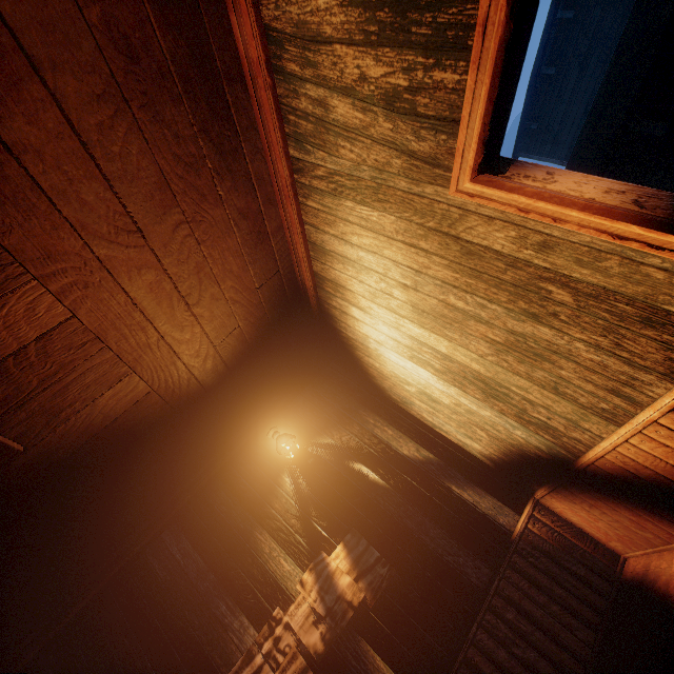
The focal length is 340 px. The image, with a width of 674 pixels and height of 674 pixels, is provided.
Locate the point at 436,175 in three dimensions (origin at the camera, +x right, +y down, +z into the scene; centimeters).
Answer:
(59, -95, 198)

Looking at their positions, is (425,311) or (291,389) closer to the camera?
(425,311)

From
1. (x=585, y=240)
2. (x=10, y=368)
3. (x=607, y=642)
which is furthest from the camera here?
(x=607, y=642)

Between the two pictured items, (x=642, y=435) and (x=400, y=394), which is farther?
(x=400, y=394)

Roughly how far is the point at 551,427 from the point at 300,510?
2659 mm

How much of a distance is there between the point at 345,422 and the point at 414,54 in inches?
145

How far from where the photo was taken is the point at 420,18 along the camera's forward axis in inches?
60.5

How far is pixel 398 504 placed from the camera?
145 inches

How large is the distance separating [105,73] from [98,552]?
4.11m

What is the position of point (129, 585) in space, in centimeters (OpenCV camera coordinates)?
(-215, 256, 348)

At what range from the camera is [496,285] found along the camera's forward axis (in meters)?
2.20

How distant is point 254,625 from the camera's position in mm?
3176

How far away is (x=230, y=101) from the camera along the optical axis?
235 cm

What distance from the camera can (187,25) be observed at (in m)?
1.97

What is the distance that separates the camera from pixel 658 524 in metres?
2.59

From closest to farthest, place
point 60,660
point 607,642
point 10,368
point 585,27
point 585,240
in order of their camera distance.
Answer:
point 585,240, point 10,368, point 607,642, point 60,660, point 585,27

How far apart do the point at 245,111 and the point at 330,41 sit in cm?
85

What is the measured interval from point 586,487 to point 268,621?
3.13 meters

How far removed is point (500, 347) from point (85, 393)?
124 inches

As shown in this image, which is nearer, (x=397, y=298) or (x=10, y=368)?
(x=10, y=368)

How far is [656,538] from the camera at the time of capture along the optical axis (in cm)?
271

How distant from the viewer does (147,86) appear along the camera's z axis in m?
1.96

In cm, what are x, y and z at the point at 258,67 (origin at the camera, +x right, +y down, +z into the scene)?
(-52, -177, 222)
